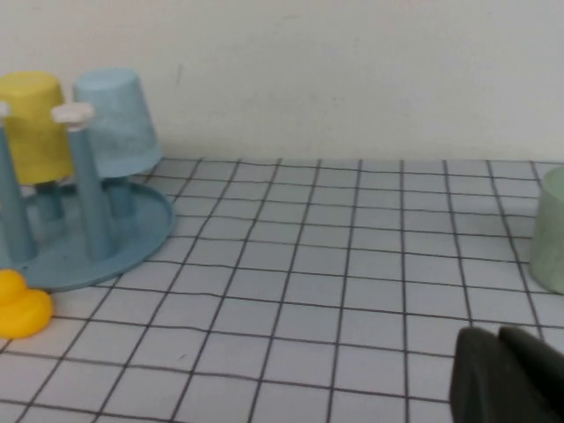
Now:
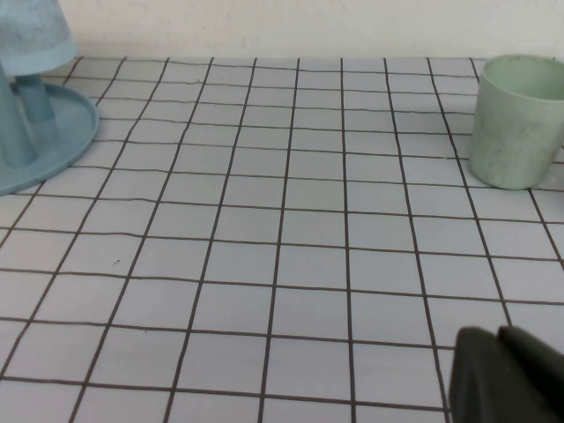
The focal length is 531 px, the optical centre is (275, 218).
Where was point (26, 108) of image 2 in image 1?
[112, 207]
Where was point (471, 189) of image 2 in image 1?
[532, 294]
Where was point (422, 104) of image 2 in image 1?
[482, 206]
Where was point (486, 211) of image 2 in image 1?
[547, 318]
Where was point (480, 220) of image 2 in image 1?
[542, 327]
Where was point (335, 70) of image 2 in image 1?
[395, 171]
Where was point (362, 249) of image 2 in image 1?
[421, 354]
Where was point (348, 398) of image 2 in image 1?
out of view
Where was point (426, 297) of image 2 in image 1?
hidden
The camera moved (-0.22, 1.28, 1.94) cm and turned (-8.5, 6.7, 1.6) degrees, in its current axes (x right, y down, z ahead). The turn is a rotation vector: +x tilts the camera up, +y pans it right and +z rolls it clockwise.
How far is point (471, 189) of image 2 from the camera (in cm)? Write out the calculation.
In image 1: (532, 294)
Lens distortion: small
Corrected for the turn = (532, 294) rotated by (8.5, -6.7, -1.6) degrees = (458, 207)
Parallax in y = 207 - 189 = 18 px
Pixels from centre = 207 - 218 = -11 px
Depth = (focal length * move down - pixels from centre * move ahead) / parallax = (531 * 1.28 - (-11) * 1.94) / 18 = (679.68 - (-21.34)) / 18 = 701.02 / 18 = 38.9 cm
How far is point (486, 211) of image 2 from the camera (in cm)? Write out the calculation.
In image 1: (547, 318)
Lens distortion: small
Corrected for the turn = (547, 318) rotated by (8.5, -6.7, -1.6) degrees = (471, 229)
Parallax in y = 229 - 211 = 18 px
Pixels from centre = 229 - 218 = 11 px
Depth = (focal length * move down - pixels from centre * move ahead) / parallax = (531 * 1.28 - 11 * 1.94) / 18 = (679.68 - 21.34) / 18 = 658.34 / 18 = 36.6 cm
